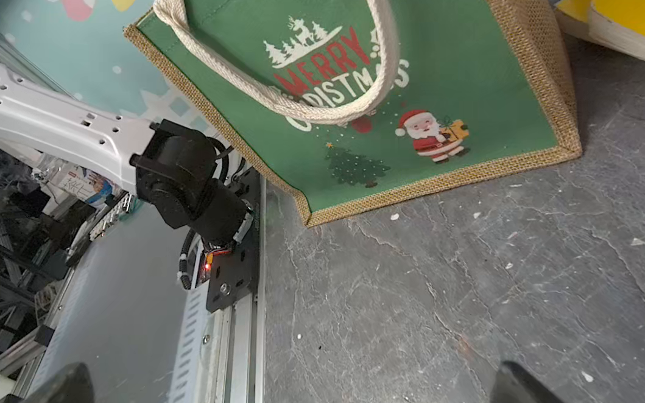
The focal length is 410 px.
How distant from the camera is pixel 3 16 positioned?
23.45 inches

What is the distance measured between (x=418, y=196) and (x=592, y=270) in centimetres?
13.8

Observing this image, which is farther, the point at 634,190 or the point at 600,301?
the point at 634,190

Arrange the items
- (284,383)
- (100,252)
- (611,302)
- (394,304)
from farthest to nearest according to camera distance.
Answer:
(100,252) > (284,383) > (394,304) > (611,302)

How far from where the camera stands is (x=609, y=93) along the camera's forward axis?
0.30m

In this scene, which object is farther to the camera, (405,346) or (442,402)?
(405,346)

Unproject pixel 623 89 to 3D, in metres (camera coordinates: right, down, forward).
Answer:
(0.208, -0.074, 0.296)

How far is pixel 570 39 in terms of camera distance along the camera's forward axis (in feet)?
1.15

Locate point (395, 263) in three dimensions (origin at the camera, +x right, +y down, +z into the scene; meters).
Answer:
(0.056, 0.045, 0.338)

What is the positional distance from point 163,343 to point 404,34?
411 mm

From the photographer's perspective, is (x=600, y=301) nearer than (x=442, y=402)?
Yes

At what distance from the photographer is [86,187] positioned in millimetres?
904

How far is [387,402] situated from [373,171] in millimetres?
169

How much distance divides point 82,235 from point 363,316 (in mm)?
776

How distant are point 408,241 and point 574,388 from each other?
14.3 centimetres

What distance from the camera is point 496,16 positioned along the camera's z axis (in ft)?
0.78

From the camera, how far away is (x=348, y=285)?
0.36m

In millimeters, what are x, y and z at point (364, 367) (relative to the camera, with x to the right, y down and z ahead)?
(28, 107, 303)

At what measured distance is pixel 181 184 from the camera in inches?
16.05

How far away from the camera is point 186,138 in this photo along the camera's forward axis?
43.3cm

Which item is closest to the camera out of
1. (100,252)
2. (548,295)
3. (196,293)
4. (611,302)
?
(611,302)

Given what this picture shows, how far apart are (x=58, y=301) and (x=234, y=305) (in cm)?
57.2

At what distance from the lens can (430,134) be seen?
1.045ft
